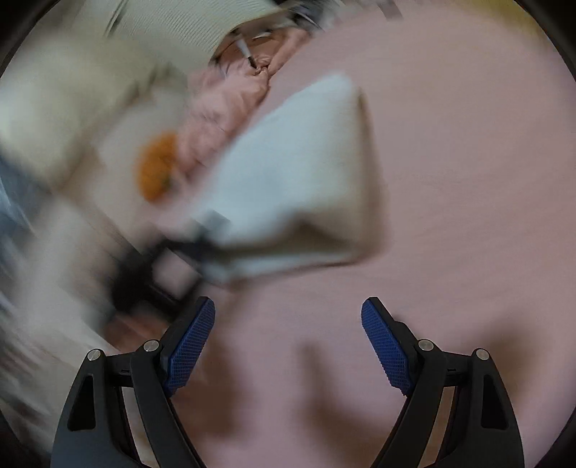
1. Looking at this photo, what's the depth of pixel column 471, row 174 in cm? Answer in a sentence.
I'd say 12.6 cm.
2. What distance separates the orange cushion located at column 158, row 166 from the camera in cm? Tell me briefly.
About 74.4 cm from the camera.
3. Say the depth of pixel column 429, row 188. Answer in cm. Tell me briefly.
About 15.0 cm.
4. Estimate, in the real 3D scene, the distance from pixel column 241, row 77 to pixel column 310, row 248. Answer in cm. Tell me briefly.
~75.2 cm
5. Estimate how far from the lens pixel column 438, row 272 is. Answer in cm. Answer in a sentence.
I'd estimate 12.2 cm.
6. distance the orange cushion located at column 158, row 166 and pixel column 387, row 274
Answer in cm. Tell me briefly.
~89.6 cm
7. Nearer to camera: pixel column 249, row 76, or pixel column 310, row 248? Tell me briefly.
Pixel column 310, row 248, I think.
